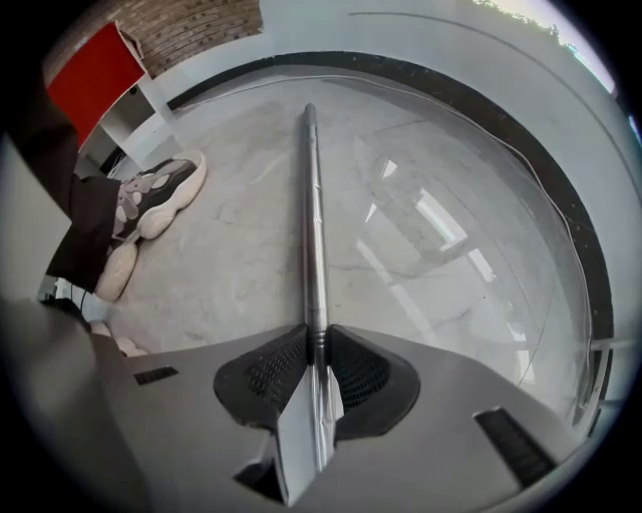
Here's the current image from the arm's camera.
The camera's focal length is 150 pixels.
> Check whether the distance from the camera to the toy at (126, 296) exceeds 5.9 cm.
no toy in this image
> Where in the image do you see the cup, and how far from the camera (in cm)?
not visible
> Locate the handle with one point.
(312, 221)
